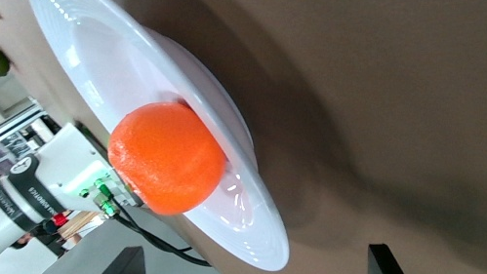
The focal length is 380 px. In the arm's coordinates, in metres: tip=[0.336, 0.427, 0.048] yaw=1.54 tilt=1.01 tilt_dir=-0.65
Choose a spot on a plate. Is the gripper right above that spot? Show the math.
Plate: at (85, 23)
Going straight down, the gripper lands at: (276, 229)
Gap right in the picture ≈ -0.155 m
Gap up in the picture ≈ 0.031 m
Picture right, in the arm's axes = (cos(yaw), sin(yaw)) = (cos(1.54), sin(1.54)) = (0.031, 1.000)
Picture up, in the arm's axes = (-sin(yaw), cos(yaw)) = (-1.000, 0.031)
Move = gap right × picture right + gap up × picture up = -0.155 × (0.031, 1.000) + 0.031 × (-1.000, 0.031) = (-0.036, -0.154) m
Goal = tip + move = (0.336, 0.427) + (-0.036, -0.154) = (0.300, 0.273) m
Distance to move = √((-0.036)² + (-0.154)²) = 0.158 m
Lined up (within 0.02 m)? 0.158 ≥ 0.02, so no
